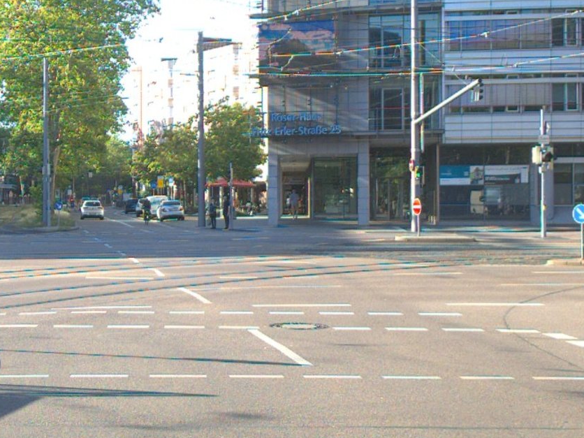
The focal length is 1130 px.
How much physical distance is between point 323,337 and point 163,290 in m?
7.14

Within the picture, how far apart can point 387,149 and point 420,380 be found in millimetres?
59213

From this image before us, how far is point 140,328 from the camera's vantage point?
13771mm

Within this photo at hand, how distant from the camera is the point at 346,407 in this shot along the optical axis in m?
8.62

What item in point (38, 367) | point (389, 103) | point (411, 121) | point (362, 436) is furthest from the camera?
point (389, 103)

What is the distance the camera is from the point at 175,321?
47.9ft

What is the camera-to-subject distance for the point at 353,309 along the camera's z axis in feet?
54.4

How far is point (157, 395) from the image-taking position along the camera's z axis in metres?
9.05

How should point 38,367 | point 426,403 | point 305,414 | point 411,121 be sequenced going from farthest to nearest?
1. point 411,121
2. point 38,367
3. point 426,403
4. point 305,414

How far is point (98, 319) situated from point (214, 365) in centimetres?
432

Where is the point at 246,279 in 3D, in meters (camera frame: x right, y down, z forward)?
(-0.91, 1.15, 22.47)

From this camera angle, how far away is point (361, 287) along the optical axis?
20.1m

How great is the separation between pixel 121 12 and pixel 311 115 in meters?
12.9

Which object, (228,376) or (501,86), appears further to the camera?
(501,86)

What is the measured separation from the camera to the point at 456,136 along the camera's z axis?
61.8 meters

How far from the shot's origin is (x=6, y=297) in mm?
18316

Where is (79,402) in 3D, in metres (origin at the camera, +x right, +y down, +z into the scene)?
(-1.63, 1.35, 8.62)

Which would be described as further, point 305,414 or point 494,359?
point 494,359

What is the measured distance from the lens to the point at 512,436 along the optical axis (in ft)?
25.4

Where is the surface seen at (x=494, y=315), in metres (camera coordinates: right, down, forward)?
(2.78, 1.27, 16.08)

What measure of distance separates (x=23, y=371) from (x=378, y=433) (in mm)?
3945

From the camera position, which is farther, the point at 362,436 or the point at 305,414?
the point at 305,414

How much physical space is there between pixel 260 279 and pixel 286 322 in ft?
24.8
